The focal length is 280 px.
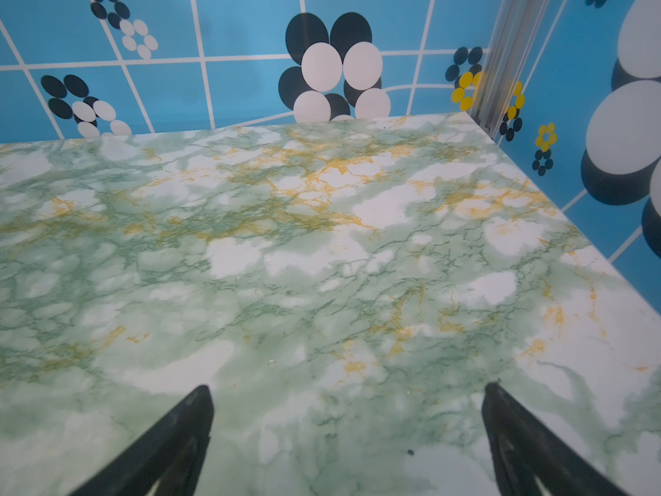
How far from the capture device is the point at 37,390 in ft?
0.564

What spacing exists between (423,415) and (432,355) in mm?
35

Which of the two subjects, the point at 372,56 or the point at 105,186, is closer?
the point at 105,186

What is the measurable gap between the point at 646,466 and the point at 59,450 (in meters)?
0.309

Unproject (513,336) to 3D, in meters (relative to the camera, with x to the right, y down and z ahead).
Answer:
(0.125, 0.056, 0.186)

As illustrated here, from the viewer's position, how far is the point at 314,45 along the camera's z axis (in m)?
0.345

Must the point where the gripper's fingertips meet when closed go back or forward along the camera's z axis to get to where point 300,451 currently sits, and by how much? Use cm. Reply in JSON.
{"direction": "forward", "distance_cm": 5.4}

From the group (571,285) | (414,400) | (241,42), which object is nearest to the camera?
(414,400)

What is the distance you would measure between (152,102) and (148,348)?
0.317 meters

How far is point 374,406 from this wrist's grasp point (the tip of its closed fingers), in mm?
79

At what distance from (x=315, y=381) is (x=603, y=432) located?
0.536 feet

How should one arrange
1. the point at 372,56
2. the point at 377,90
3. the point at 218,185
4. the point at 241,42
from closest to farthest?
the point at 218,185 → the point at 241,42 → the point at 372,56 → the point at 377,90

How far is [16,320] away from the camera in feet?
0.658

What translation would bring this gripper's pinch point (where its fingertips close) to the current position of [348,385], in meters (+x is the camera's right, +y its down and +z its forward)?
(0.007, 0.029, 0.073)

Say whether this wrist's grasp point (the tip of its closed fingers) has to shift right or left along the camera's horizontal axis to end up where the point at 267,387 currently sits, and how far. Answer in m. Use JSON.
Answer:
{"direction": "left", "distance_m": 0.042}

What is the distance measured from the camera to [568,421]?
0.154m

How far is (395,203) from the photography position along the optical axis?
0.276 metres

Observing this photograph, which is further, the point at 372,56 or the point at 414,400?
the point at 372,56

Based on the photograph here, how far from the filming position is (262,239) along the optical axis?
0.806 ft

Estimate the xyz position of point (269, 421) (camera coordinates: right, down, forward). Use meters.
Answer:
(-0.034, 0.091, 0.158)

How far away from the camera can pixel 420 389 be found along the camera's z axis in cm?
16.7

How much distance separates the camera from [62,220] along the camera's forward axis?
0.265m

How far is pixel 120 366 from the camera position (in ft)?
0.590

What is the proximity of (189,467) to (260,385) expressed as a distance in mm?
83

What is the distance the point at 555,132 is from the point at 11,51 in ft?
2.052

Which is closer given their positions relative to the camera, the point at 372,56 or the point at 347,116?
the point at 372,56

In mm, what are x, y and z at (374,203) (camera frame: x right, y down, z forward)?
(46, -42, 276)
